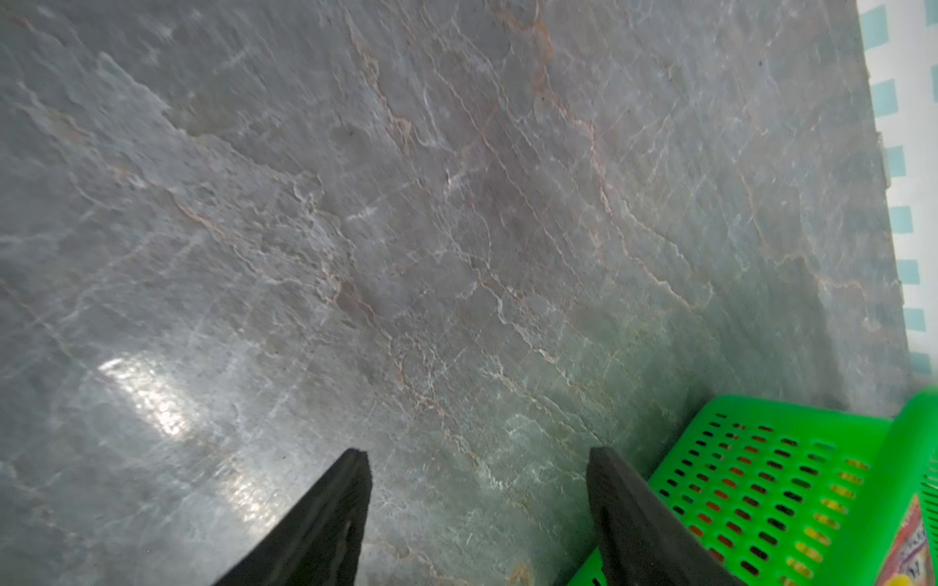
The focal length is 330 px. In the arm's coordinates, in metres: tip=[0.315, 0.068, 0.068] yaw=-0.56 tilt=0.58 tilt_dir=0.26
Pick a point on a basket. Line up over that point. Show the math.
Basket: at (793, 487)
Going straight down, the gripper lands at: (421, 398)
Error right in the image ≈ 0.153 m
Error up in the image ≈ -0.040 m
Image right, in the arm's axes = (cos(yaw), sin(yaw)) = (cos(-0.56), sin(-0.56)) = (0.847, -0.531)
Image up, in the arm's axes = (-sin(yaw), cos(yaw)) = (0.531, 0.847)
Move = error right × image right + error up × image up = 0.153 × (0.847, -0.531) + (-0.040) × (0.531, 0.847) = (0.108, -0.115) m
New position = tip + move = (0.315, 0.068) + (0.108, -0.115) = (0.423, -0.047) m
Length of the move = √(0.108² + (-0.115)²) = 0.158 m
Lined up to begin with (within 0.02 m)? 0.158 ≥ 0.02, so no
